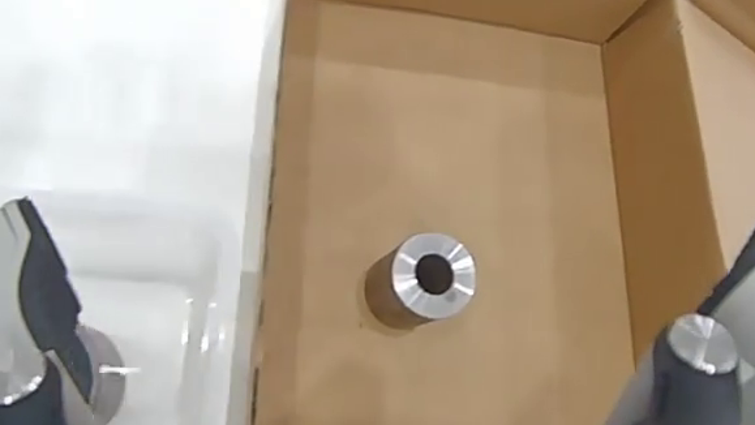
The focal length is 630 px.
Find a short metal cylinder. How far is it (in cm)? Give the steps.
Location: (421, 283)
Edges: (410, 238), (430, 322)
Apparent size = √((430 - 410)² + (322 - 238)²) = 86 px
Actual size ≈ 3.6 cm
Depth = focal length × actual size / apparent size = 630 × 3.6 / 86 = 26.4 cm
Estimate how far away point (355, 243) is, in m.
0.315
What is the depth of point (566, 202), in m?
0.350
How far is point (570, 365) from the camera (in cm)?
32.0
